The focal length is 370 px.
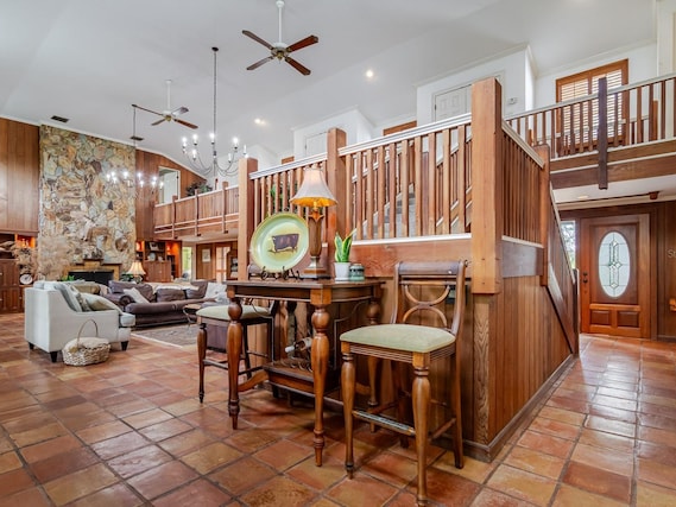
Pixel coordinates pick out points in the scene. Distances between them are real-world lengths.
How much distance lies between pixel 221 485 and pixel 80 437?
3.87ft

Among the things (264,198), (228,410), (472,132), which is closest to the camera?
(472,132)

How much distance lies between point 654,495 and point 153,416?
9.75 ft

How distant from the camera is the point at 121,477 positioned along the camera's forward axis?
186 centimetres

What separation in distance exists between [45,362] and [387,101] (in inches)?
309

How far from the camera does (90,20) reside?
6.13 metres

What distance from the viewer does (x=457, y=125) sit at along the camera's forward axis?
2.29 metres

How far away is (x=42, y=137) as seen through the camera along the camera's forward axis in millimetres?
9711

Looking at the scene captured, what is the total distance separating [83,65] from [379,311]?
8.40 metres

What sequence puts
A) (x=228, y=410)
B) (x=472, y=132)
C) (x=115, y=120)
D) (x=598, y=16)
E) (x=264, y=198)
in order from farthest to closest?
(x=115, y=120) → (x=598, y=16) → (x=264, y=198) → (x=228, y=410) → (x=472, y=132)

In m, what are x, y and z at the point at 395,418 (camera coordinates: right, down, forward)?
(0.37, 1.07, 2.40)

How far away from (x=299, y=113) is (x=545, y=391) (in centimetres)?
823

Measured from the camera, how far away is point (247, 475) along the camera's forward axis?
1.88 meters

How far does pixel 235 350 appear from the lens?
8.24 ft

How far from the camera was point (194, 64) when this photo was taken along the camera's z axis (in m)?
7.39

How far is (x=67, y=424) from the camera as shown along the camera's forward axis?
2.51 metres

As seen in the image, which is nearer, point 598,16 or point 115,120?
point 598,16

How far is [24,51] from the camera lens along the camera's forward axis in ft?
21.8

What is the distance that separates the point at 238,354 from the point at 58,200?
10.4 meters

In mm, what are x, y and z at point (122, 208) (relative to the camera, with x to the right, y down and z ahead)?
(-6627, -1392, 11262)

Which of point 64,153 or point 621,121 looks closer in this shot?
point 621,121

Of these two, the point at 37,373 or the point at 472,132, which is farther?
the point at 37,373

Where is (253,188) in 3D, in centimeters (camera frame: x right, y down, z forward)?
(-79, -61, 342)
